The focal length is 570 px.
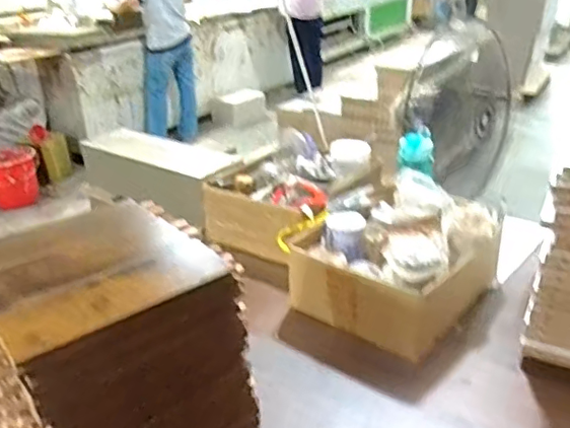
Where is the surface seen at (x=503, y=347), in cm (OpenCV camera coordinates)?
(32.8, 20.0, 86.0)

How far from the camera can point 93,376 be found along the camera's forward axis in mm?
420

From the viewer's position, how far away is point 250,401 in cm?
53.1

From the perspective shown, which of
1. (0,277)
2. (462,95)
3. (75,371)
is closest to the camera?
(75,371)

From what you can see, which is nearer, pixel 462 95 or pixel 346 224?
pixel 346 224

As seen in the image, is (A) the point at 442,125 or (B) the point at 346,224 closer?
(B) the point at 346,224

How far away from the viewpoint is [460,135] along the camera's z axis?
1.380 metres

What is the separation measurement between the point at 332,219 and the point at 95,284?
21.95 inches

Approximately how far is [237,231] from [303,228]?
17.8 cm

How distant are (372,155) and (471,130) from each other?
310 mm

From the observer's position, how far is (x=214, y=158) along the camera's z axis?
2.477 m

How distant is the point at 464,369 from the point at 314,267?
25.7 centimetres

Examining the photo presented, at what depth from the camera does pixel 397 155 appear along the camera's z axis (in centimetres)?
114.9

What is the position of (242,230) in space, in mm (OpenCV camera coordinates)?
(-83, 33, 1131)

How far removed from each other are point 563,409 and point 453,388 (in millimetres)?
149

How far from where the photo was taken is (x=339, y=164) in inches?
47.12

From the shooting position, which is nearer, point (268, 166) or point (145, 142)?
point (268, 166)

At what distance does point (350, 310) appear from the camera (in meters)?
0.864

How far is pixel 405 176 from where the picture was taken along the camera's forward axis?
1.000 meters

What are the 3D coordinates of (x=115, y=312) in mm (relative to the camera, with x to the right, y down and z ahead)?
(-126, 73, 424)

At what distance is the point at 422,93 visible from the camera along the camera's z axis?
1.392 m

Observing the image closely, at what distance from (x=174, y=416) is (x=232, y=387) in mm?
57

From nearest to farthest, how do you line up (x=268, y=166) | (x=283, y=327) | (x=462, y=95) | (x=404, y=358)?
(x=404, y=358) < (x=283, y=327) < (x=268, y=166) < (x=462, y=95)
